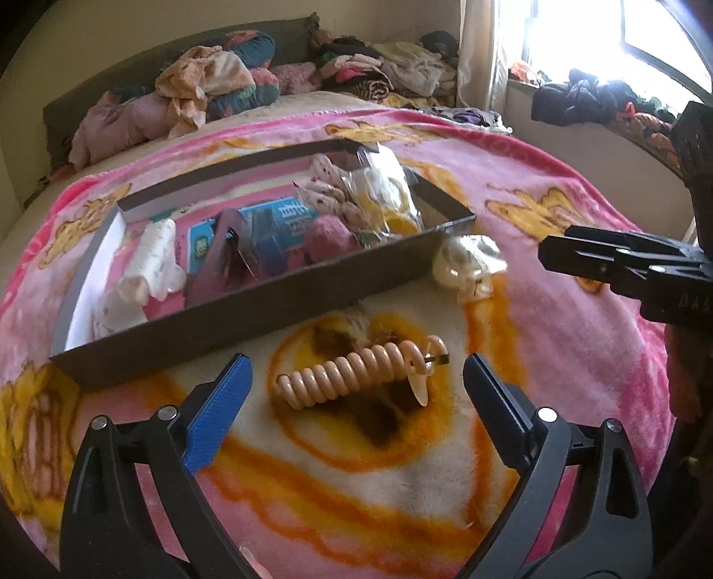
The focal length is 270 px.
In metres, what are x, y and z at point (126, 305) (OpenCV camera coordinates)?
(-0.160, 0.016, 0.142)

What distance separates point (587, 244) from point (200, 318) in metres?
0.19

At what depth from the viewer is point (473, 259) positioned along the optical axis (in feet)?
0.51

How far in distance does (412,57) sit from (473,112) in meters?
0.55

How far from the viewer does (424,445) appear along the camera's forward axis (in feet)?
0.36

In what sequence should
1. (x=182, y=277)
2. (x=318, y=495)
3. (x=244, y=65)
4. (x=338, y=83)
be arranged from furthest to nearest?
(x=338, y=83)
(x=244, y=65)
(x=182, y=277)
(x=318, y=495)

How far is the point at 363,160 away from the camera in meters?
0.23

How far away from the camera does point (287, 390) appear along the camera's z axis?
0.366 ft

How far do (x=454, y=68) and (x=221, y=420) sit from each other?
205.6cm

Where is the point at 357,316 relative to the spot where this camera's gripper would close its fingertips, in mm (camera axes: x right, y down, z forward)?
(1, -16, 30)

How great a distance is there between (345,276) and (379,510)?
0.388 feet

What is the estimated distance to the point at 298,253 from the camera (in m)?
0.20

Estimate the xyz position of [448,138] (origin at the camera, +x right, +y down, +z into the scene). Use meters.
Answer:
(0.178, -0.278, 0.454)

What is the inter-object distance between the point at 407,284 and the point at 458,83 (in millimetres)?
1817

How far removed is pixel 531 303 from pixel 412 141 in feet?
1.22

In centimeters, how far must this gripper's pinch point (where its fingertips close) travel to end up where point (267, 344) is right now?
4.9

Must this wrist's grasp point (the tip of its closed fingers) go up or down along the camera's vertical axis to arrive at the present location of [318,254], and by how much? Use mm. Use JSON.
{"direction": "up", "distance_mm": 53}

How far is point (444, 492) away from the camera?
3.62 inches

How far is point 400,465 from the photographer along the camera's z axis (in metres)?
0.10

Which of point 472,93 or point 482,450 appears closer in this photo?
point 482,450

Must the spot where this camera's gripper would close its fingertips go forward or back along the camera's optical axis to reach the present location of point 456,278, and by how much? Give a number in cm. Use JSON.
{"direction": "forward", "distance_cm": 2.9}

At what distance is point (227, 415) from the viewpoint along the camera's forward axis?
0.08 m

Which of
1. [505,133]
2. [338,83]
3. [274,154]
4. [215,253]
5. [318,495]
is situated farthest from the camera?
[338,83]

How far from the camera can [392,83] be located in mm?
1327

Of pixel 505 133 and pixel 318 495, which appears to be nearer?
pixel 318 495

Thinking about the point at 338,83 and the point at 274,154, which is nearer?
the point at 274,154

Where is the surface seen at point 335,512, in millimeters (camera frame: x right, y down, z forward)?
(-9, 97, 86)
